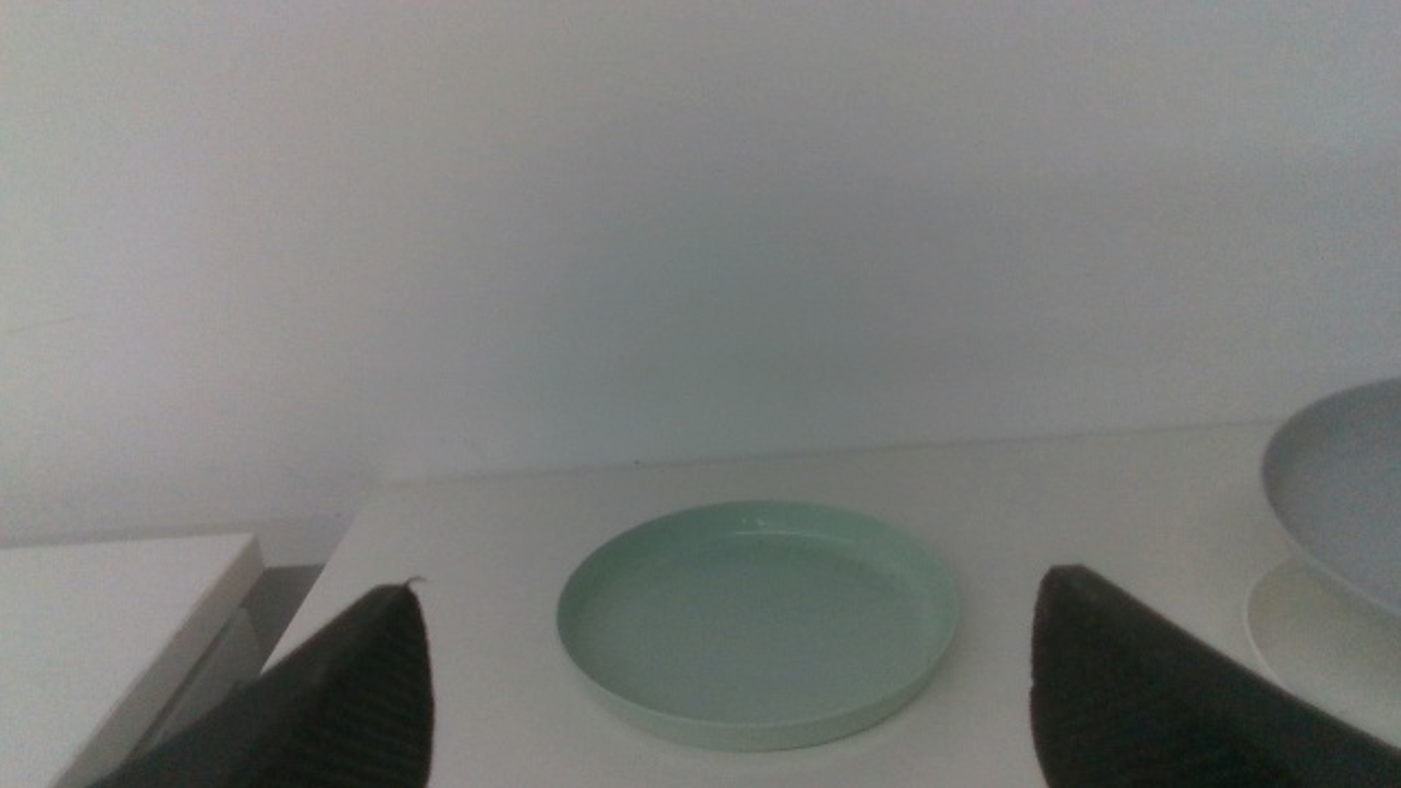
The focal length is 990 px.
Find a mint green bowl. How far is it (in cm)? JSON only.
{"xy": [760, 611], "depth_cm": 47.8}
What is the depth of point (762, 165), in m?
0.581
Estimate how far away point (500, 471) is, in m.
0.653
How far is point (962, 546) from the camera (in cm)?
52.7
